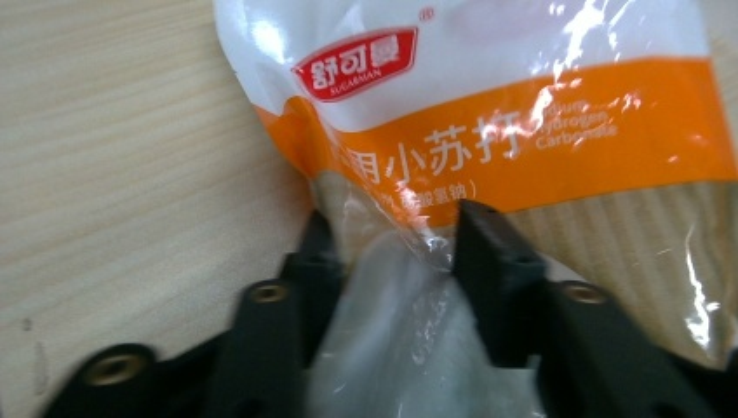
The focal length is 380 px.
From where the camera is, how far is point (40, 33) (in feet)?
0.473

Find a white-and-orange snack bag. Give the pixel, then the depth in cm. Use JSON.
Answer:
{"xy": [488, 114], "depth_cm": 11.8}

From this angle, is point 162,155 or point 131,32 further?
point 131,32

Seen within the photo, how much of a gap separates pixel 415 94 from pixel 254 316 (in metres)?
0.088

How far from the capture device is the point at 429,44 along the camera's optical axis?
11.2cm

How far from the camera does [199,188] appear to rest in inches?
4.92

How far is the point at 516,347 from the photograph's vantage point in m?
0.077

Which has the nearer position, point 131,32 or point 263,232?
point 263,232

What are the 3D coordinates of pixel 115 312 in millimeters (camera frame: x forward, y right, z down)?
(107, -73, 30)

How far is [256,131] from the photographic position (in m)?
0.136

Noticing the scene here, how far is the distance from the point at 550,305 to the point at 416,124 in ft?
0.210

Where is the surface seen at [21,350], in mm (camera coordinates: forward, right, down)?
(103, -95, 39)

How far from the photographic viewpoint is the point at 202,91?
0.140 m

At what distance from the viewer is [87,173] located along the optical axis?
0.123m

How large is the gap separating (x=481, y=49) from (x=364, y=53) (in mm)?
43

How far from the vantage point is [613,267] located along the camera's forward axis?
0.112 metres

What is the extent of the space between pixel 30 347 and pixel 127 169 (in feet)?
0.187

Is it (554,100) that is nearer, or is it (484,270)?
(484,270)
